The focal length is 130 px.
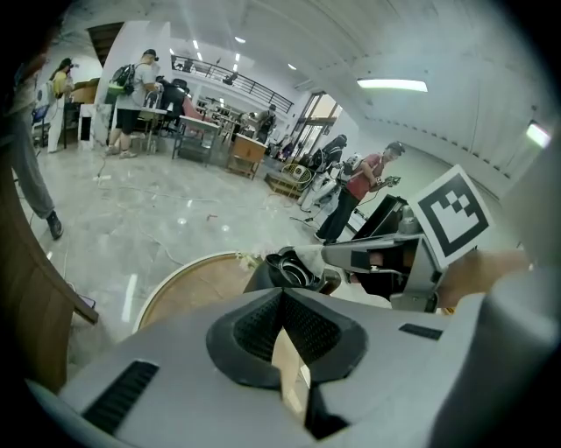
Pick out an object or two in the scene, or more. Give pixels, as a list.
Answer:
- dark teapot (294, 268)

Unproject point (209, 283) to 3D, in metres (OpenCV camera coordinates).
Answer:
(-0.204, 0.173, 0.326)

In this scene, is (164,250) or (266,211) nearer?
(164,250)

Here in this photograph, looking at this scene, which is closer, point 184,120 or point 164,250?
point 164,250

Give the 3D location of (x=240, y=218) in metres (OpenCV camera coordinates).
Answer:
(-0.439, -0.051, 1.383)

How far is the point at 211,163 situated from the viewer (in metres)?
2.347

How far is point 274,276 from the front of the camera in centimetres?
20.0

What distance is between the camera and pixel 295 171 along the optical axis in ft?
11.539

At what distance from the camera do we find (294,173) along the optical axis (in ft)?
11.651

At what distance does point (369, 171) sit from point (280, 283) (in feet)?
4.958

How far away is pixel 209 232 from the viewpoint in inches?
39.89

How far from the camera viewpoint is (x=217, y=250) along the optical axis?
91.8 centimetres

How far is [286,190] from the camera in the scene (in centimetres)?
274.5

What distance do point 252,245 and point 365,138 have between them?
12.672 ft

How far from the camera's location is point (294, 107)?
4.150 m

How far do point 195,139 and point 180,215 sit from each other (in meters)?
1.929

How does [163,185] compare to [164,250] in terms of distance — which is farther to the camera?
[163,185]

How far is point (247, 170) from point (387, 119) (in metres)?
3.542
